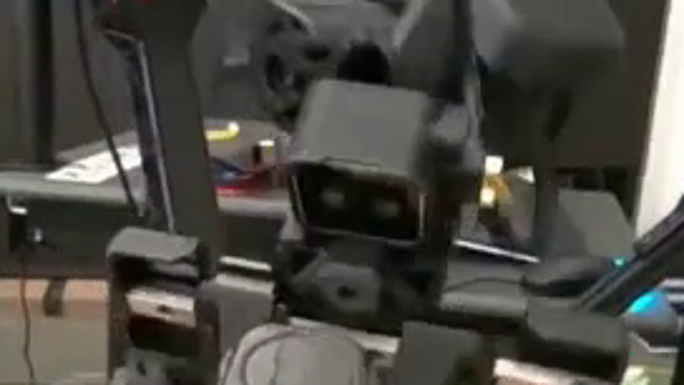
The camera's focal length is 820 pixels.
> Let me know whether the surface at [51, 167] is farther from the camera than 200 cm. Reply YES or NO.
NO
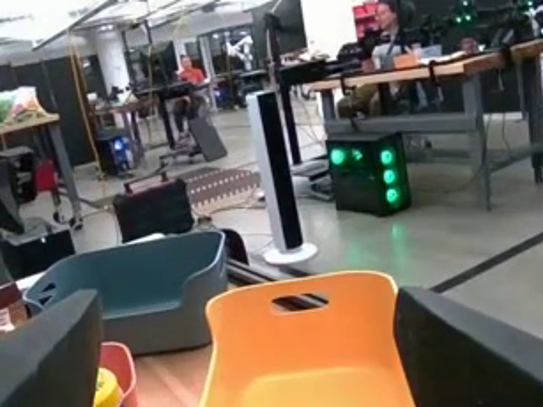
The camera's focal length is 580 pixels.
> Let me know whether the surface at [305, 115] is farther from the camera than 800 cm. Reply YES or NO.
NO
